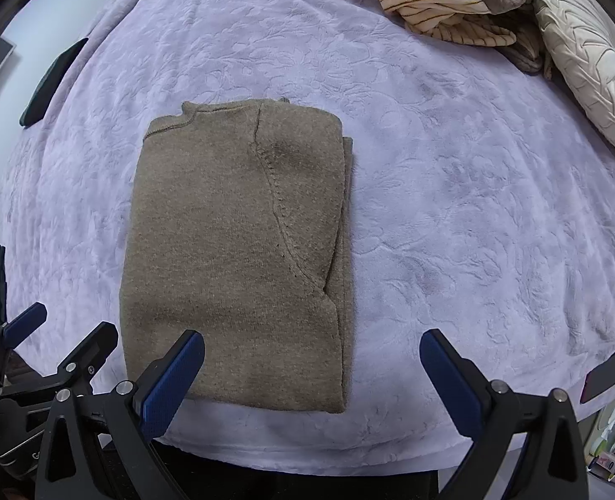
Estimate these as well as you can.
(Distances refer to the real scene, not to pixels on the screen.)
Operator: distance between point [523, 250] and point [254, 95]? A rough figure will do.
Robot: 37 cm.
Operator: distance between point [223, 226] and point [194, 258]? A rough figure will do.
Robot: 4 cm.
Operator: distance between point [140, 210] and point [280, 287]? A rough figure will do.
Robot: 16 cm.
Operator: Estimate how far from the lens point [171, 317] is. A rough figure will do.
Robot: 20 cm.
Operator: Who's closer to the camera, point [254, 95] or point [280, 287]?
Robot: Point [280, 287].
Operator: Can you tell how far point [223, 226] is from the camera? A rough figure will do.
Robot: 21 cm.
